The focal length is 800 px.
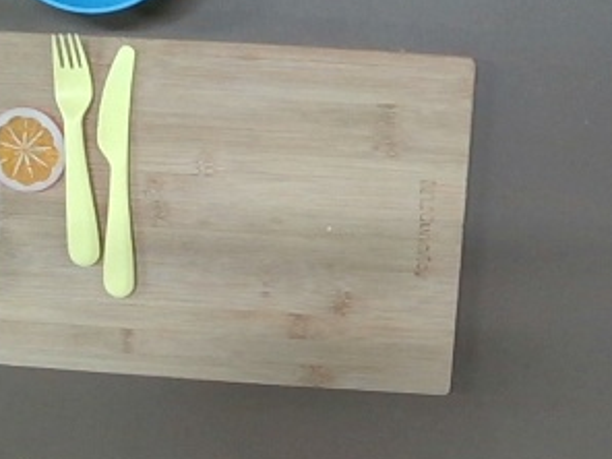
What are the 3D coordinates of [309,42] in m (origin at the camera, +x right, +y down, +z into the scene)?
(0.003, -0.128, 0.541)

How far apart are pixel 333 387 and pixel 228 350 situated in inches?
3.13

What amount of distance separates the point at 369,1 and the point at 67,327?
1.025 feet

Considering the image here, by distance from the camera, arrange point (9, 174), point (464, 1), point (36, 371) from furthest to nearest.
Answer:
point (36, 371)
point (9, 174)
point (464, 1)

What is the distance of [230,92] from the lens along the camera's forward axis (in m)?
0.539

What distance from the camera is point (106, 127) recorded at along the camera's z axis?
548 millimetres

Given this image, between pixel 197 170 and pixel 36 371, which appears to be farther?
pixel 36 371

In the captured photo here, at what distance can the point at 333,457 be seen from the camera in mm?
599

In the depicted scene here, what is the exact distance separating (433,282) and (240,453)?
0.194m

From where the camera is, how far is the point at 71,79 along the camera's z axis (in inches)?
21.37

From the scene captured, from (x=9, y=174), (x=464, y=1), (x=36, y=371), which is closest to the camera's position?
(x=464, y=1)

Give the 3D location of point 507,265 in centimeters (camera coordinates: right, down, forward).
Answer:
(14.2, 2.5, 56.0)

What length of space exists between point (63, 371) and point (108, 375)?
0.110 feet

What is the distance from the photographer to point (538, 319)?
0.565 meters

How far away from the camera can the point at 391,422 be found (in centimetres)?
59.0

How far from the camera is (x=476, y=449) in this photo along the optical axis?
0.589 meters

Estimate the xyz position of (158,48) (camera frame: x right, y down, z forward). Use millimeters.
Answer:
(-99, -122, 538)

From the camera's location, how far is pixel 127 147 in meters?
0.551

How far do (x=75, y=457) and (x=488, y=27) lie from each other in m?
0.434

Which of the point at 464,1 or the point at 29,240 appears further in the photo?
the point at 29,240

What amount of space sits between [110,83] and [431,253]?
246 mm

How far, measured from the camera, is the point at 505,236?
21.88 inches
